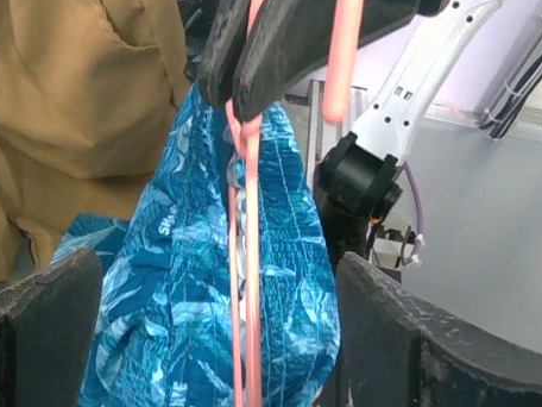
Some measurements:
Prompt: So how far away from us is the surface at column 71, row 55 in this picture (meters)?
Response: 0.411 m

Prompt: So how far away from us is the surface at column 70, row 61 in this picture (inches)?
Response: 16.4 in

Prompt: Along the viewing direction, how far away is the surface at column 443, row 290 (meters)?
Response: 0.626 m

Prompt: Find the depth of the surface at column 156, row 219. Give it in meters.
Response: 0.315 m

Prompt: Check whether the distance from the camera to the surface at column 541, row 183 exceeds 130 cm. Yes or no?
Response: no

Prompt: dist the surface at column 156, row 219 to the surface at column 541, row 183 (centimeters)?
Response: 66.6 cm

